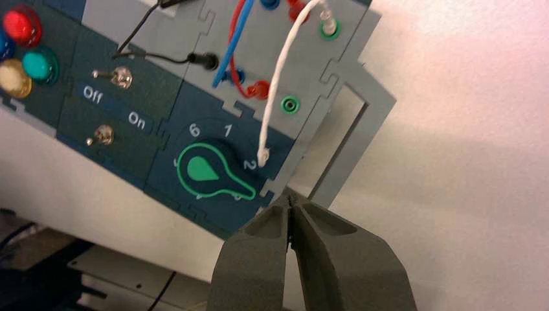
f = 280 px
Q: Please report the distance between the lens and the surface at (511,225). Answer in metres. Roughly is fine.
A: 0.27 metres
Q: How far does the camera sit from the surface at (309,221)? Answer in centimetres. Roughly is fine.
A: 10 centimetres
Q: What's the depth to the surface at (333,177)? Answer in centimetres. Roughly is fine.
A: 20 centimetres
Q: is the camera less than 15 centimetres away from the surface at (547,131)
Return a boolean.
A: False
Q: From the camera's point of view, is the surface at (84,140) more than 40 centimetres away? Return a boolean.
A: False
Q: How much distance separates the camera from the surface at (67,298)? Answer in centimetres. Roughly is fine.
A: 42 centimetres
